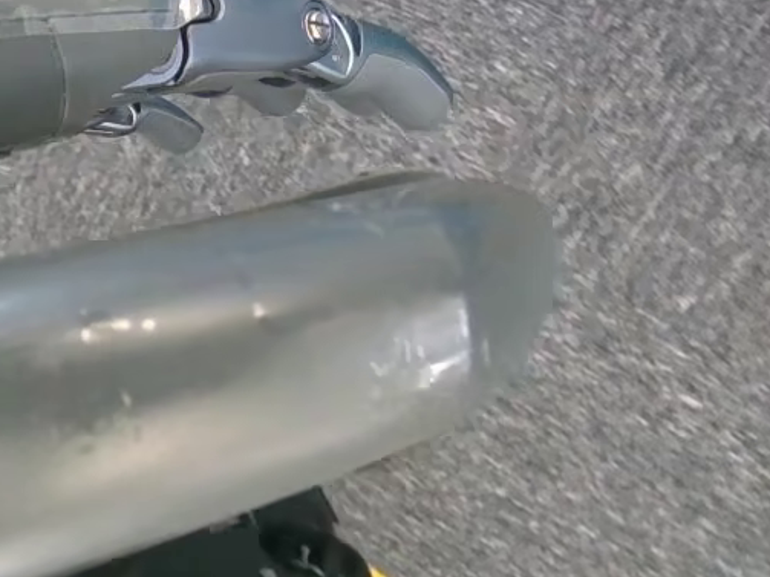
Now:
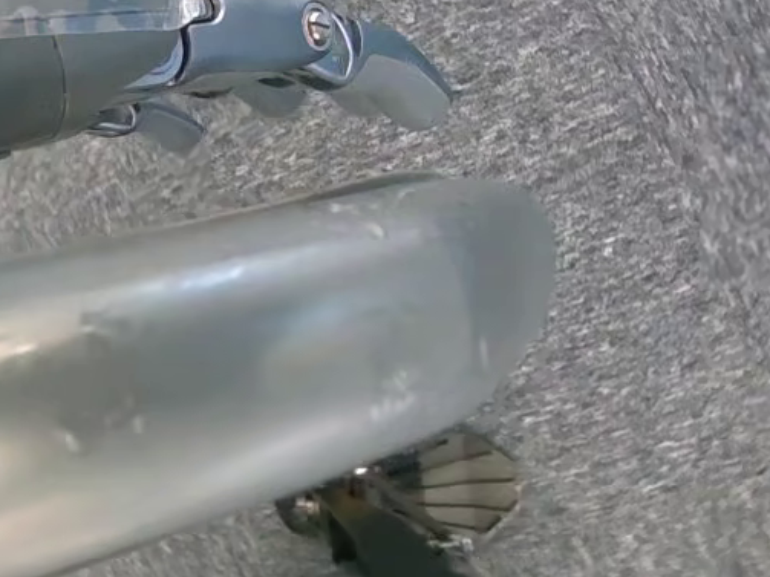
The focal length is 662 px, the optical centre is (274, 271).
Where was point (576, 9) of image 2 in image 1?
out of view
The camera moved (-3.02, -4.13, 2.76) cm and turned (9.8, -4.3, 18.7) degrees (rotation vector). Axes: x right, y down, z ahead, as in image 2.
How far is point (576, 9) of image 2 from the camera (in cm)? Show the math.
Match in image 1: out of view, so can't triangulate
Estimated depth ≈ 28.1 cm
